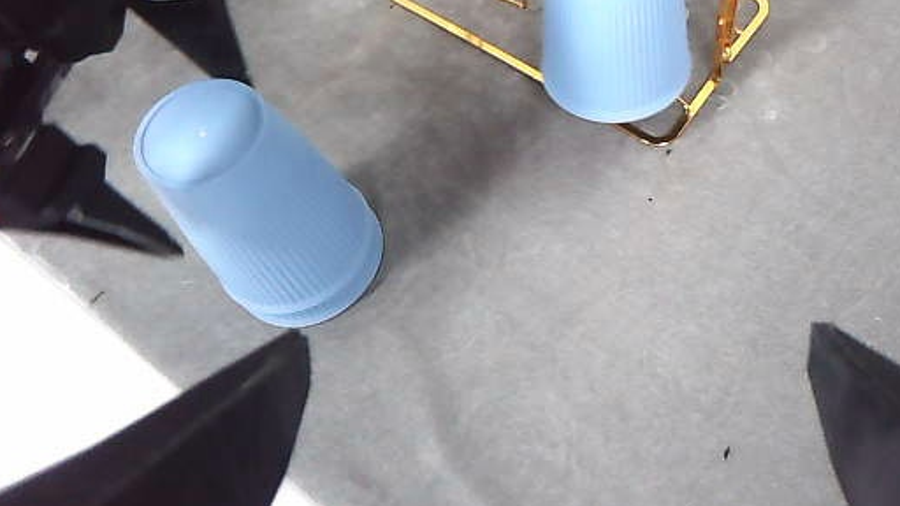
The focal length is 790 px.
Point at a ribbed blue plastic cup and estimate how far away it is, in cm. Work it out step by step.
Location: (289, 236)
Edges: (201, 256), (310, 147)
Apparent size = √((310 − 201)² + (256 − 147)²) = 154 px
Real size ≈ 7.3 cm
Depth = focal length × real size / apparent size = 790 × 7.3 / 154 = 37.4 cm
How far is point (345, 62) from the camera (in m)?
0.51
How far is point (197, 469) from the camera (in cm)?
9.1
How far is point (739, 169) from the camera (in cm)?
44.3
